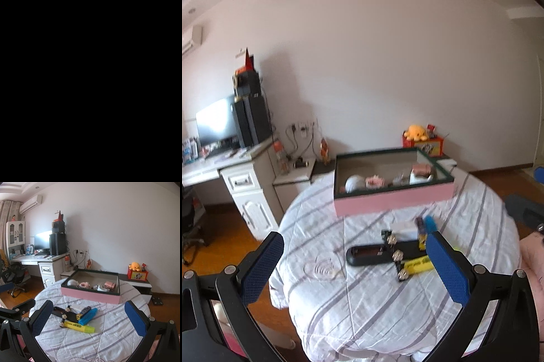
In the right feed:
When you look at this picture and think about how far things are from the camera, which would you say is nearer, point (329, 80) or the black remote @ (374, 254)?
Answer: The black remote @ (374, 254) sits closer.
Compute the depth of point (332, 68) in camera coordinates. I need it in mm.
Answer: I'd say 1152 millimetres.
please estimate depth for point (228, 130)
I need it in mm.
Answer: The camera is 1078 millimetres from point (228, 130).
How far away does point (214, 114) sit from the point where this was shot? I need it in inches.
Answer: The depth is 38.7 inches.
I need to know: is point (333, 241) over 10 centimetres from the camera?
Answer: Yes
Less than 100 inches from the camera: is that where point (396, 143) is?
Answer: Yes
